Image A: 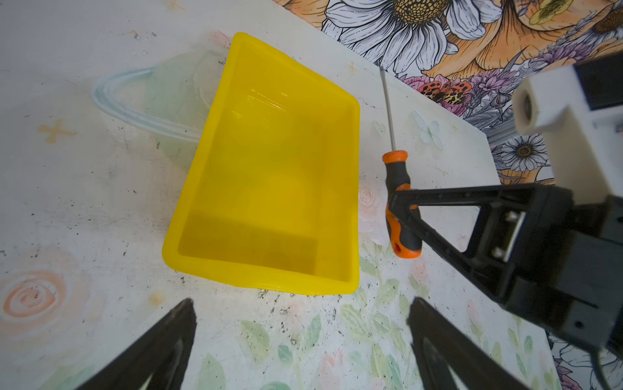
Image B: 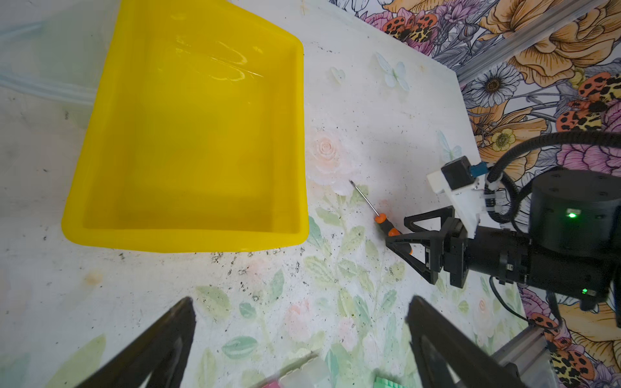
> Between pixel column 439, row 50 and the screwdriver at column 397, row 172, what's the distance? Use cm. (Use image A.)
49.7
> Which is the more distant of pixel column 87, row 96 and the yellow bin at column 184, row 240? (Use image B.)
pixel column 87, row 96
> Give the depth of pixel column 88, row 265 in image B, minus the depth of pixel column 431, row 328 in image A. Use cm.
10.8
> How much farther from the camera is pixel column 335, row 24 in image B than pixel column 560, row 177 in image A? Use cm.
31.4
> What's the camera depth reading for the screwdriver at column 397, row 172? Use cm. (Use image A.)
17.7
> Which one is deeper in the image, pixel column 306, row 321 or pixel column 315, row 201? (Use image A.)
pixel column 315, row 201
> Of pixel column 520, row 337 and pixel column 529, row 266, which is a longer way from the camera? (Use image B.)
pixel column 520, row 337
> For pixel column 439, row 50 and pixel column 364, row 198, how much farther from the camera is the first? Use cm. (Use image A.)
13.7
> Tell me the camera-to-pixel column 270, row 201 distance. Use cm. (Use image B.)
28.2
